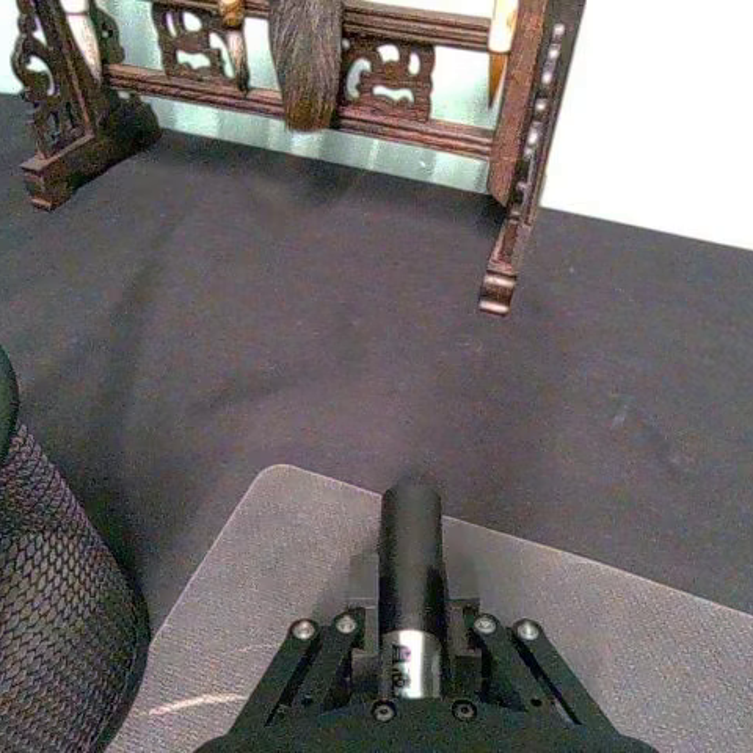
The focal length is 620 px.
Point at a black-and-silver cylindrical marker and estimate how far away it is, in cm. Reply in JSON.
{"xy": [411, 571], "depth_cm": 15.0}
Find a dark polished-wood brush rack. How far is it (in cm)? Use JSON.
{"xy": [88, 126], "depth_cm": 34.5}
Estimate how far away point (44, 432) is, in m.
0.231
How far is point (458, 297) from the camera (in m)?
0.290
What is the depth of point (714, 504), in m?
0.213
